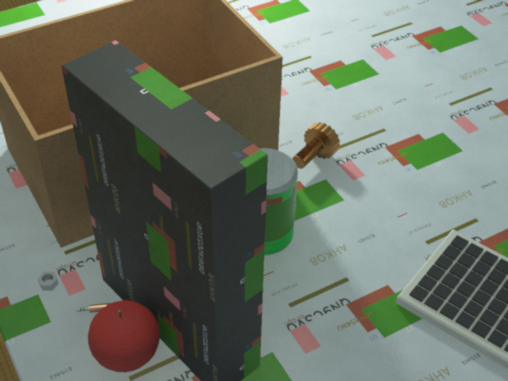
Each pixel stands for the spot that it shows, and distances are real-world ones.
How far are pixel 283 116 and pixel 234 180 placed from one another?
0.52 m

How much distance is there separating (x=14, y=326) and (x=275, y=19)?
0.67 meters

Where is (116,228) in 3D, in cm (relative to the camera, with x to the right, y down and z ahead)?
(-13.7, 3.8, 79.0)

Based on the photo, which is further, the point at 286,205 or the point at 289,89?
the point at 289,89

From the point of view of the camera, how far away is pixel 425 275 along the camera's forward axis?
89.8cm

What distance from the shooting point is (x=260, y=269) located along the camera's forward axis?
71.4 cm

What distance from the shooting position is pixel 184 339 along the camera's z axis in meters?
0.79

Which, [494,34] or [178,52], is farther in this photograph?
[494,34]

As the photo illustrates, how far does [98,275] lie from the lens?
0.91 metres

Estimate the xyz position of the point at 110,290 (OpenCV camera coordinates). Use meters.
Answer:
(-0.162, 0.112, 0.899)

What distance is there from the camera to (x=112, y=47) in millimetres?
713

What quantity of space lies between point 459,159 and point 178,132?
0.54 metres

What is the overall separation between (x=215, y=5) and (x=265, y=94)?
6.34 inches

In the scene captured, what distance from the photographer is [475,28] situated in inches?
50.19

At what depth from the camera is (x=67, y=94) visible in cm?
71.4

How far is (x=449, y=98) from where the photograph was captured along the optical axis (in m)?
1.15

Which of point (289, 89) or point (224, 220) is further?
point (289, 89)
